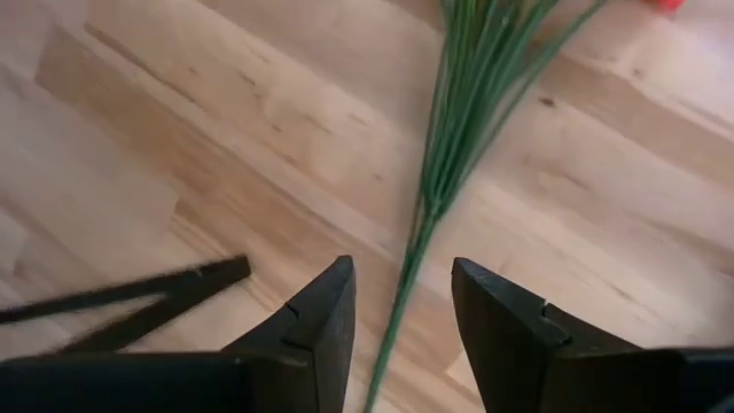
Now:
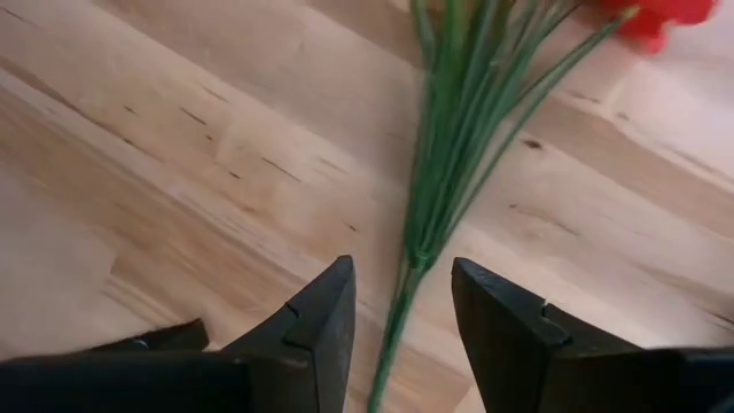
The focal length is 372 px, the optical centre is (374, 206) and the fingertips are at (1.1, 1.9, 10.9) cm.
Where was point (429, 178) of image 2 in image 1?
[443, 134]
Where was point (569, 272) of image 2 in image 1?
[578, 225]
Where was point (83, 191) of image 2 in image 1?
[154, 142]
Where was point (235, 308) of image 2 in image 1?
[274, 246]
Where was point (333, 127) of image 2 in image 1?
[363, 86]
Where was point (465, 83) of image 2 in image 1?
[480, 42]
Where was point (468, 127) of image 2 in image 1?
[480, 86]
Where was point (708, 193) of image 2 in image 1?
[724, 149]
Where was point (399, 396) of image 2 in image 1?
[413, 332]
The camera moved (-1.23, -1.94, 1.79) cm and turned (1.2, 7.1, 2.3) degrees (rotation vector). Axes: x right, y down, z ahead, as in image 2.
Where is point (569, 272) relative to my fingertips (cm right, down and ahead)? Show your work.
Same point in image 1: (578, 225)
Lens distortion: small
Corrected for the turn = (578, 225) rotated by (-1.2, -7.1, -2.3) degrees = (522, 225)
Parallax in x = 522 - 569 = -47 px
Pixels from centre = 522 - 374 = 148 px
Depth = (focal length × move right - pixels from centre × move ahead) / parallax = (372 × (-1.23) - 148 × 1.79) / (-47) = (-457.56 - 264.92) / (-47) = -722.48 / (-47) = 15.4 cm
Right of the camera = (x - centre x) × depth / focal length = (569 - 374) × 15.4 / 372 = 8.1 cm
Down from the camera = (y - centre y) × depth / focal length = (272 - 206) × 15.4 / 372 = 2.7 cm
Offset = (right, down, depth) - fingertips = (8.1, 2.7, 15.4) - (1.1, 1.9, 10.9) = (7.0, 0.8, 4.5) cm
Between the fingers? no
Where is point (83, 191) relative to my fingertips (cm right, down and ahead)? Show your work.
Same point in image 1: (154, 142)
Lens distortion: small
Corrected for the turn = (154, 142) rotated by (-1.2, -7.1, -2.3) degrees = (85, 155)
Parallax in y = 155 - 191 = -36 px
Pixels from centre = 155 - 206 = -51 px
Depth = (focal length × move down - pixels from centre × move ahead) / parallax = (372 × (-1.94) - (-51) × 1.79) / (-36) = (-721.68 - (-91.29)) / (-36) = -630.39 / (-36) = 17.5 cm
Right of the camera ≈ -13.9 cm
Down from the camera ≈ -0.7 cm
Offset = (right, down, depth) - fingertips = (-13.9, -0.7, 17.5) - (1.1, 1.9, 10.9) = (-15.0, -2.6, 6.6) cm
Between the fingers? no
